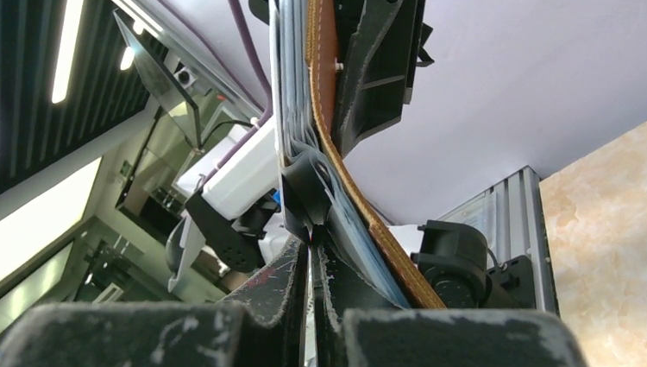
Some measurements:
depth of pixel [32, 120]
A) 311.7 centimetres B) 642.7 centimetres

A

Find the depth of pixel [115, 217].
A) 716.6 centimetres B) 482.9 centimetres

B

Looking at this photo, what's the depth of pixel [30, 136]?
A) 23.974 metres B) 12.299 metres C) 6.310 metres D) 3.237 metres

D

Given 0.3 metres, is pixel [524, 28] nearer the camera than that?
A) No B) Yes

A

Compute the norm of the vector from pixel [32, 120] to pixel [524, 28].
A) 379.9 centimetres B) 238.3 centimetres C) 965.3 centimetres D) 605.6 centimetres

A

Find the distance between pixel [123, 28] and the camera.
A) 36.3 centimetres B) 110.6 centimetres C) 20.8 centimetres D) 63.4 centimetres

D

